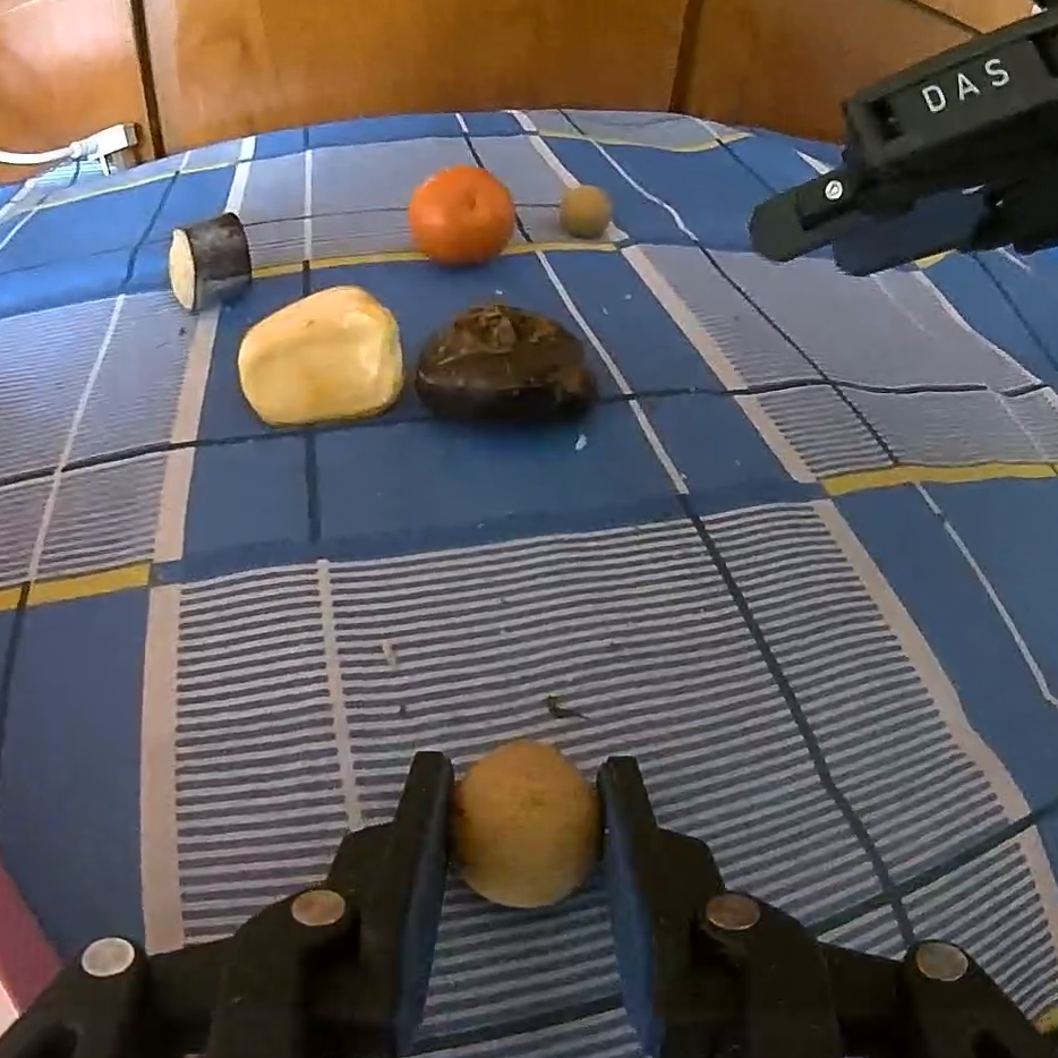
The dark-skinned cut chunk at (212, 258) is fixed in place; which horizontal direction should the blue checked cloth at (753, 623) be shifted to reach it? left
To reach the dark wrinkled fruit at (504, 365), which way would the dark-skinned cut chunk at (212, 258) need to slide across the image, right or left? right
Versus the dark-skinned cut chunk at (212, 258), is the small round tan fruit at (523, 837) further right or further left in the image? right
